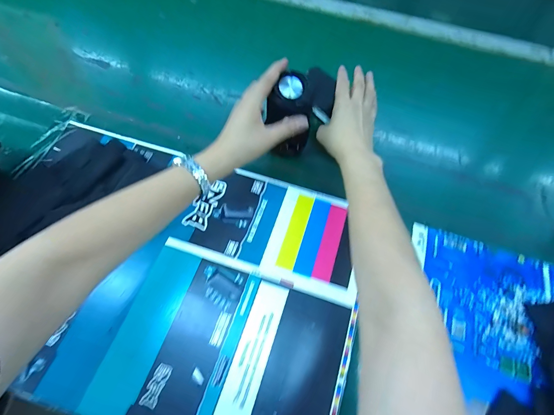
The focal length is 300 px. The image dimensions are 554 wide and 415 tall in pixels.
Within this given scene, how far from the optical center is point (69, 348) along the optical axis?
0.377 metres

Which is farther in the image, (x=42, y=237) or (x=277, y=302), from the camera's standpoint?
(x=277, y=302)

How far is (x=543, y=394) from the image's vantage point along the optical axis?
36.0cm

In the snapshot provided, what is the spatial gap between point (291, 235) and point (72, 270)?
27.3cm

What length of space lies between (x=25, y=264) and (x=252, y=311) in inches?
9.84

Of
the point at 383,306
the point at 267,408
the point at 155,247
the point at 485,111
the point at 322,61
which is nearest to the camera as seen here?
the point at 383,306

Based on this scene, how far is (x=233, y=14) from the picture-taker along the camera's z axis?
729 mm

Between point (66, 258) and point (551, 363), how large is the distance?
0.564m

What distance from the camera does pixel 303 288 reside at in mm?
420

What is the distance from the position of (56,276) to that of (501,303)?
0.537 metres

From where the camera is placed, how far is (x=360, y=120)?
42.3cm

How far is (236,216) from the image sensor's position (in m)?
0.468

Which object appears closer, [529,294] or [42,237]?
[42,237]

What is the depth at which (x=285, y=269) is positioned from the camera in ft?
1.416

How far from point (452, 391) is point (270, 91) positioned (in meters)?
0.369

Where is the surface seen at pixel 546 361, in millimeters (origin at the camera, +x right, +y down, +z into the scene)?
(336, 192, 375)

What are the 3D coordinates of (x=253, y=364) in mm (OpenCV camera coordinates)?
(-29, 195, 373)

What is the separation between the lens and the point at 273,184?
492 mm

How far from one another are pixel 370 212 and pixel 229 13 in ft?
2.149

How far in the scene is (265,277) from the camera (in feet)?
1.395

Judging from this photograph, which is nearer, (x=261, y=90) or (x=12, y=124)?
(x=261, y=90)

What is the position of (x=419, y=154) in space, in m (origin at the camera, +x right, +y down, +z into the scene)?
(0.259, -0.097, 0.549)

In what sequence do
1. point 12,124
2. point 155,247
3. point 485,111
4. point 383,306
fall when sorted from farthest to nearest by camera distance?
point 485,111 > point 12,124 > point 155,247 > point 383,306
